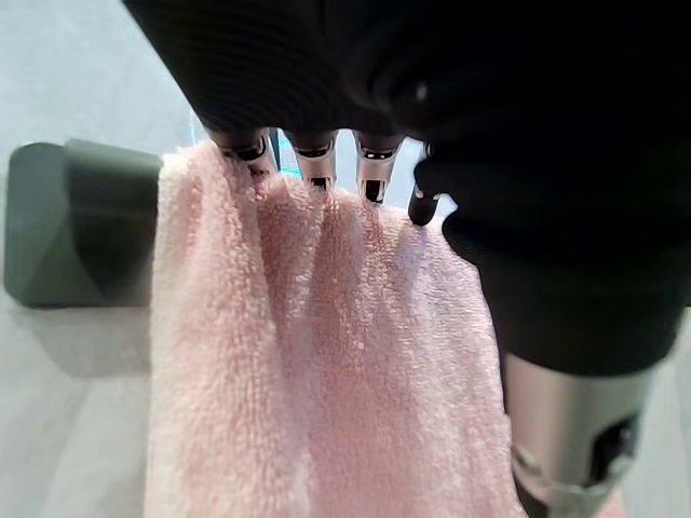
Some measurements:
**If I'm looking through this camera, how far away is the point at (346,287)?
Options: 4.6 in | 7.3 in**
7.3 in

**If I'm looking through this camera, how far away is the point at (163,100)?
Options: 4.2 in | 7.5 in**
7.5 in

**If I'm looking through this camera, how far away is the point at (48,55)?
Options: 11.9 in | 6.4 in**
6.4 in

